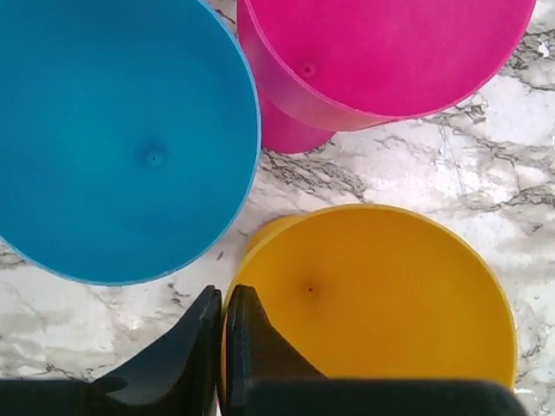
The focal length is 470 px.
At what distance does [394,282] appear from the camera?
0.166 m

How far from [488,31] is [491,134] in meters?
0.182

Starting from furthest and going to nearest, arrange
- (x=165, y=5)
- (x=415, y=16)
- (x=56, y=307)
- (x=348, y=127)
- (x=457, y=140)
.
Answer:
(x=457, y=140) > (x=56, y=307) > (x=415, y=16) > (x=348, y=127) > (x=165, y=5)

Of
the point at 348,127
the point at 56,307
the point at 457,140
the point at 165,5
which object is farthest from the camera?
the point at 457,140

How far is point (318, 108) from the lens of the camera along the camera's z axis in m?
0.135

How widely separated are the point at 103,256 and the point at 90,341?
6.78 inches

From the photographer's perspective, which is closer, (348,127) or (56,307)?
(348,127)

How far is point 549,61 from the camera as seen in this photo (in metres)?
0.311

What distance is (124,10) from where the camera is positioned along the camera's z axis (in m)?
0.136

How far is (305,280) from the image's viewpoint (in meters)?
0.182

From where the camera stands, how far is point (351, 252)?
0.167 metres

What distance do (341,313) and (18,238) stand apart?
0.382ft

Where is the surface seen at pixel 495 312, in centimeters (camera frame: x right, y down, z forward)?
(6.4, 3.1, 13.9)

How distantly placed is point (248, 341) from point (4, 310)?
0.243m

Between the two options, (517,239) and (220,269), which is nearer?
(220,269)

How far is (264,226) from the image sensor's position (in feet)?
0.958

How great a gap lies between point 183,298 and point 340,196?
0.382 feet

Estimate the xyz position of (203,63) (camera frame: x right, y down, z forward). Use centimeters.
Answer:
(-2.3, -4.5, 14.8)

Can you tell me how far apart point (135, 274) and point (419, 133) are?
228mm

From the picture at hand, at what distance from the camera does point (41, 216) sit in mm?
134

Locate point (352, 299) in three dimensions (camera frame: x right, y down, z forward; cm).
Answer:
(2.8, 3.5, 17.8)

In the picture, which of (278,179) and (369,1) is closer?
(369,1)

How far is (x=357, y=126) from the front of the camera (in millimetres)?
148
